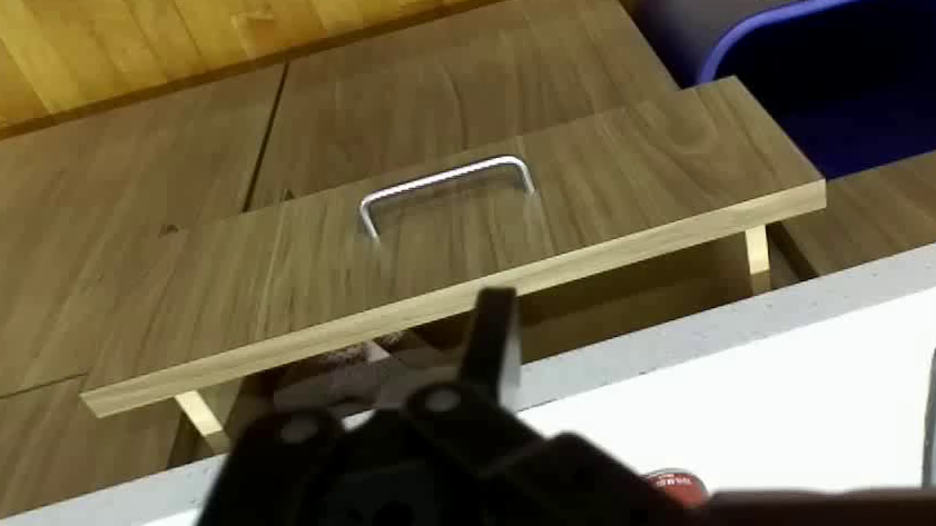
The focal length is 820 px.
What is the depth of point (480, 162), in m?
0.529
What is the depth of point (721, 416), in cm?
48.6
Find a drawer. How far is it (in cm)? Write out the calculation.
Location: (668, 174)
Opposite edges: (108, 334), (786, 138)
Size in the image = √((786 - 108)² + (334 - 138)²) = 706 px
True size ≈ 44.0 cm
Distance = focal length · true size / size in the image = 820 · 44.0 / 706 = 51.1 cm
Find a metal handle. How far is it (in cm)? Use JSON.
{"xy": [415, 185], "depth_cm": 52.7}
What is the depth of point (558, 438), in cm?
9.9
